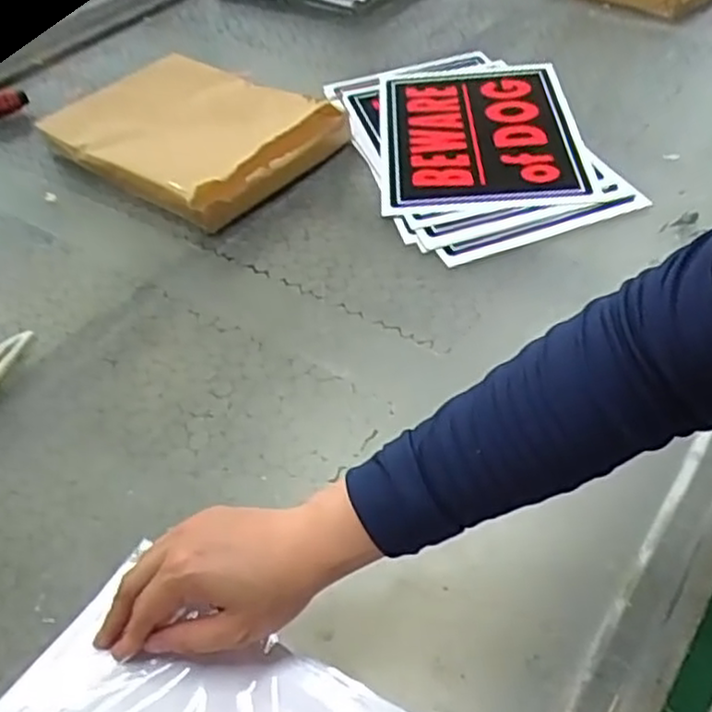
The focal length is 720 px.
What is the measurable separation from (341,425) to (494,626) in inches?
8.25

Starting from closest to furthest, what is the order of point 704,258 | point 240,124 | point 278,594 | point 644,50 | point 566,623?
point 704,258, point 278,594, point 566,623, point 240,124, point 644,50

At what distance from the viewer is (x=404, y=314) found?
0.714 metres

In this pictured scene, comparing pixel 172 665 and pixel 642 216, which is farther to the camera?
pixel 642 216

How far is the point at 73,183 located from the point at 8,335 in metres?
0.279

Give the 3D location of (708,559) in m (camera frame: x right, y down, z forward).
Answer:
(0.251, 0.145, 0.516)

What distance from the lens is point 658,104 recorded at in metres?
0.941

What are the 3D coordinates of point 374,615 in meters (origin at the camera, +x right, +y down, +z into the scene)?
(0.013, 0.181, 0.507)

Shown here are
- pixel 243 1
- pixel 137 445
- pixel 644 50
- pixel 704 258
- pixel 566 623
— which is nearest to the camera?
pixel 704 258

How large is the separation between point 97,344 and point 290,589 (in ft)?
1.335

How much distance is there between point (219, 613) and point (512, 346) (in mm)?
376

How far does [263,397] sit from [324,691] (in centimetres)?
28.7

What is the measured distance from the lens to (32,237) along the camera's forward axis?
2.873ft

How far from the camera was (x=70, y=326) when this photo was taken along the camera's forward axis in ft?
2.471

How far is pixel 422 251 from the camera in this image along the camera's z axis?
79.0cm

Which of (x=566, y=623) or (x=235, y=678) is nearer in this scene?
(x=235, y=678)

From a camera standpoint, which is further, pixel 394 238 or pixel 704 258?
pixel 394 238

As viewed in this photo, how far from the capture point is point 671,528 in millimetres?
536

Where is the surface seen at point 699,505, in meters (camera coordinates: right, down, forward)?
(0.258, 0.113, 0.545)

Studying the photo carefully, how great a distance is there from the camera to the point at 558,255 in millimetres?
764

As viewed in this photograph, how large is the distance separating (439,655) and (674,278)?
0.943 feet

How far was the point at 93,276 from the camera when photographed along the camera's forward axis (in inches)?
31.69

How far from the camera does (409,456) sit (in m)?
0.431
